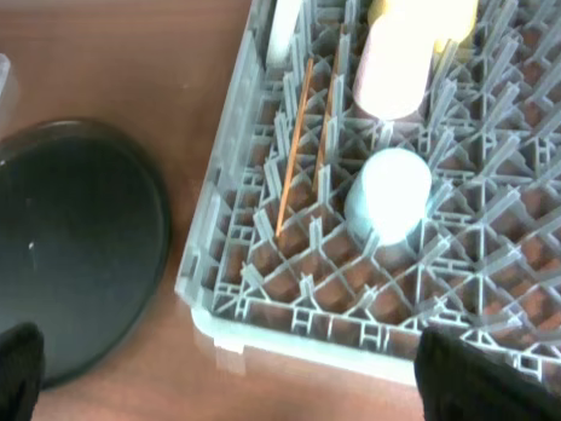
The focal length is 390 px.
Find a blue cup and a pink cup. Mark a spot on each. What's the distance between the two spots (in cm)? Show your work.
Blue cup: at (391, 194), depth ≈ 33.5 cm
Pink cup: at (399, 64), depth ≈ 36.6 cm
Difference across the image ≈ 12.4 cm
Depth difference = 36.6 - 33.5 = 3.1 cm
Straight-line distance = √(difference across the image² + depth difference²) = √(12.4² + 3.1²) = 12.8 cm
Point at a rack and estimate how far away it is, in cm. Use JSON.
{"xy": [206, 312], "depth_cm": 40.6}
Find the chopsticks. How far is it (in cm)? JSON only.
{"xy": [294, 143], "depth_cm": 46.7}
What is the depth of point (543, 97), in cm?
42.6
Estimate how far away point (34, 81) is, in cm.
63.8
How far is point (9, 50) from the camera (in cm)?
68.0
